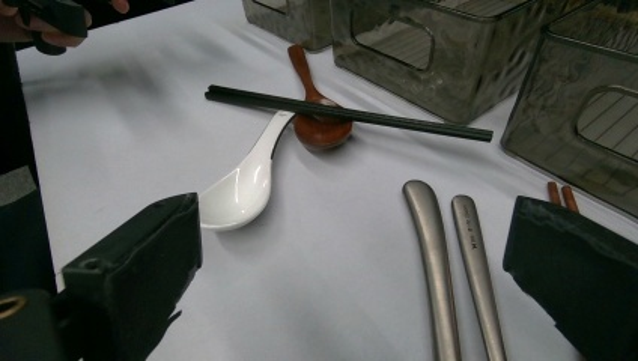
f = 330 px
(1) Give me the range from the camera to the metal handles at [437, 254]. Report lengths in cm.
Solution: 16 centimetres.
(2) Pixel [182, 274] or pixel [250, 53], which one's closer?
Solution: Pixel [182, 274].
(3) Judge whether pixel [614, 221] lies more than 9.2 centimetres away from the camera.
Solution: Yes.
